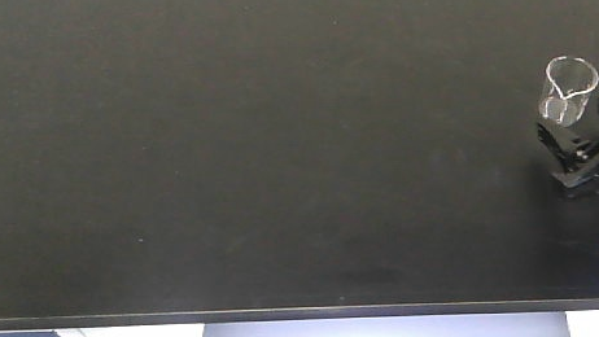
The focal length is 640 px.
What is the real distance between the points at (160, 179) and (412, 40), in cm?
30.9
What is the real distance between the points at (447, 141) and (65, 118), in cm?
39.0
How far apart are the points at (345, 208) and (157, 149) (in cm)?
19.6
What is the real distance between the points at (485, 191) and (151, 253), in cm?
30.3
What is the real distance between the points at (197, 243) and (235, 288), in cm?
5.8
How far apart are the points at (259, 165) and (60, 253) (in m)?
0.186
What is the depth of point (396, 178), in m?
0.606
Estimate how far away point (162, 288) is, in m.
0.531
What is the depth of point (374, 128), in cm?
64.0
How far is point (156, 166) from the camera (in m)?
0.608
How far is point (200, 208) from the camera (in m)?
0.580
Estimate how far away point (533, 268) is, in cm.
54.9
